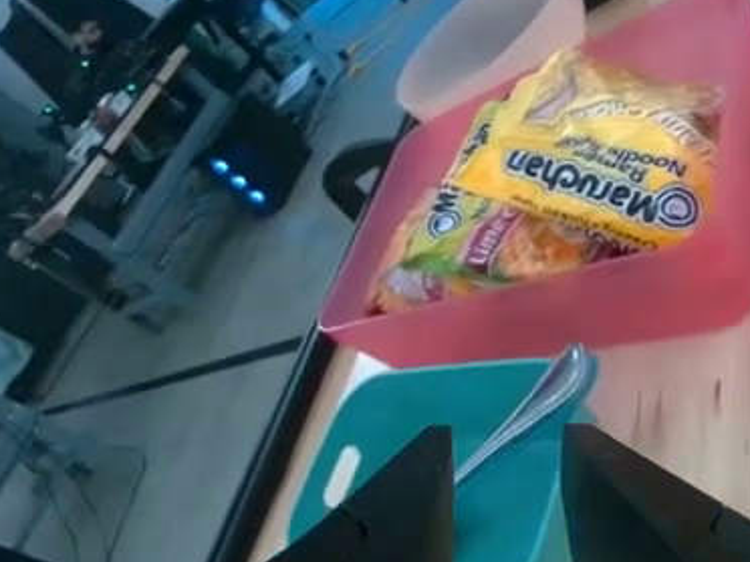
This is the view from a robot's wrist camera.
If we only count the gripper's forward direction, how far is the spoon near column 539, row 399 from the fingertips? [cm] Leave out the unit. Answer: 13.0
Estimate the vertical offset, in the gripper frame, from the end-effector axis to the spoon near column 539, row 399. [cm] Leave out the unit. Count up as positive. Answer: -5.1
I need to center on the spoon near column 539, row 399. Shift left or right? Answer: right
